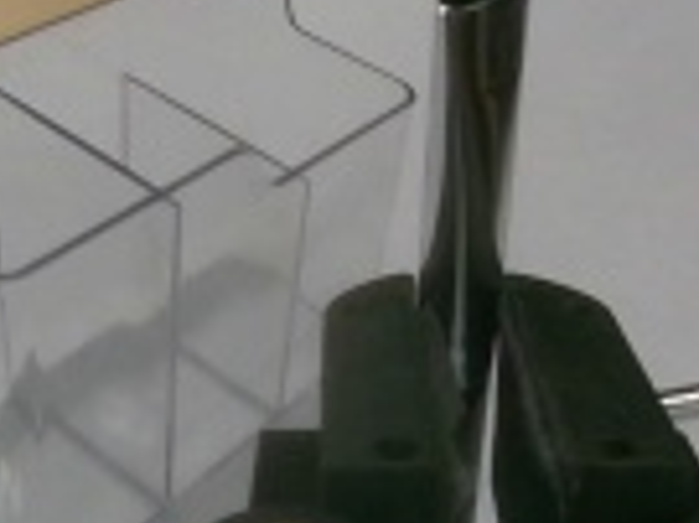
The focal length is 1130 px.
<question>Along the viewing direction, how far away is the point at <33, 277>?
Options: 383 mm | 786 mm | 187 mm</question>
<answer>187 mm</answer>
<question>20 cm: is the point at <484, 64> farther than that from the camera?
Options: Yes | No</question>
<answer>No</answer>
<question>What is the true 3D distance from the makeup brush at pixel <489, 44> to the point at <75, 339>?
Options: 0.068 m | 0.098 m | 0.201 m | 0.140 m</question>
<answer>0.140 m</answer>
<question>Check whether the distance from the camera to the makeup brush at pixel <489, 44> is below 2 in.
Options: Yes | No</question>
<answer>No</answer>
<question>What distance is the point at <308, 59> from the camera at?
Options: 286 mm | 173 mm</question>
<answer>286 mm</answer>
